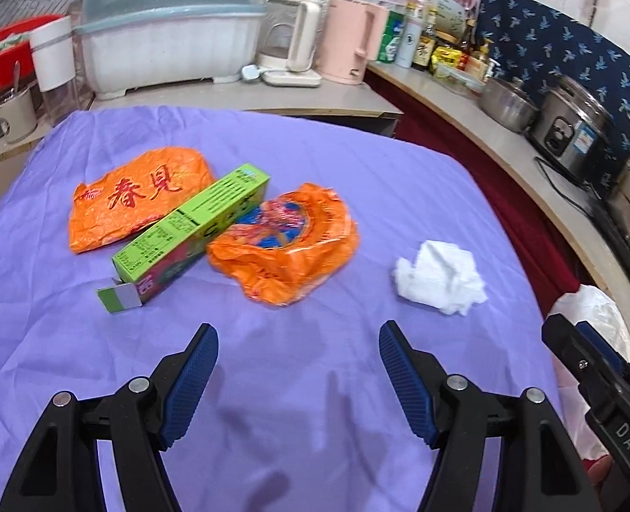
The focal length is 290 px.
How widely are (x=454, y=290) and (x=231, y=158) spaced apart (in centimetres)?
27.3

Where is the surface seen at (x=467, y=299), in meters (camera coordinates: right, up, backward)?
(0.148, -0.042, -0.252)

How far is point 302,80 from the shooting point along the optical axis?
569mm

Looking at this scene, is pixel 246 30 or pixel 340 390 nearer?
pixel 340 390

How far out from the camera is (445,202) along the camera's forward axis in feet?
1.191

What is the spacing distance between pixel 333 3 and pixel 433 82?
395mm

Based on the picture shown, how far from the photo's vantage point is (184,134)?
310mm

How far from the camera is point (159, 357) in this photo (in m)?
0.164

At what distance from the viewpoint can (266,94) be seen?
524 mm

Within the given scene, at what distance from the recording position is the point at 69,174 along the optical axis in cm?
23.4

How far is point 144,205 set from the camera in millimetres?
211

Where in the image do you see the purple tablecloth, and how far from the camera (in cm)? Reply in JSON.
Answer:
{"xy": [296, 414], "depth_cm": 16.6}

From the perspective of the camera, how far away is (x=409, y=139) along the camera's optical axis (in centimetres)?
74.0

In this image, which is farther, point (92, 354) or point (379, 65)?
point (379, 65)

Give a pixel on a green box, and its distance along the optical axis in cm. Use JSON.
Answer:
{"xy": [190, 230], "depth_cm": 19.0}

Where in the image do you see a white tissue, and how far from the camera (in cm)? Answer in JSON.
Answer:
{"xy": [440, 277], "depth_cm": 26.2}

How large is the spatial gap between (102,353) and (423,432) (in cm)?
19.3

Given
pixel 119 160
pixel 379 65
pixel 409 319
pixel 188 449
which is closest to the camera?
pixel 188 449

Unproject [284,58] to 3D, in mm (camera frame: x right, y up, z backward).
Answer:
(-64, 449, -551)

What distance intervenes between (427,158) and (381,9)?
423 mm
